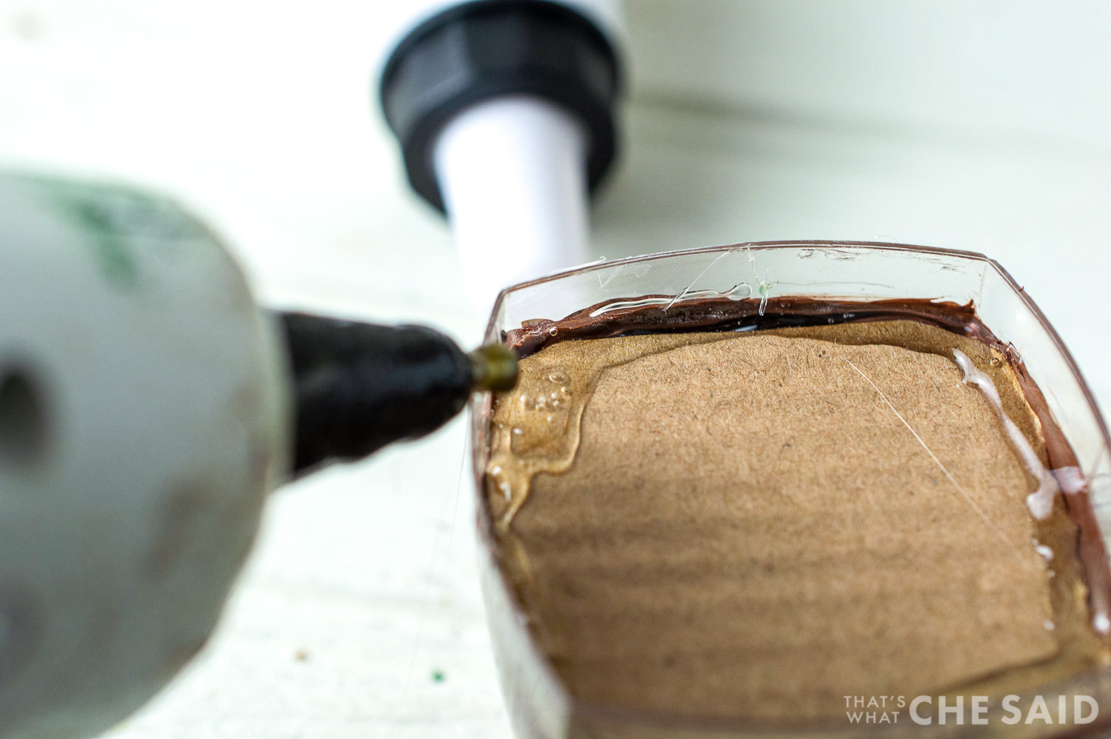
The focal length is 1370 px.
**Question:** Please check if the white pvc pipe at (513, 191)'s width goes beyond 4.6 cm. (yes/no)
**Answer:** no

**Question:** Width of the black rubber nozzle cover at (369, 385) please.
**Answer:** 2 cm

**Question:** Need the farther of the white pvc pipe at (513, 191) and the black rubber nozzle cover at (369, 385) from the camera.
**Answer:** the white pvc pipe

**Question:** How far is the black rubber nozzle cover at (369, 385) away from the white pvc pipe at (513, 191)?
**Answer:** 9 cm

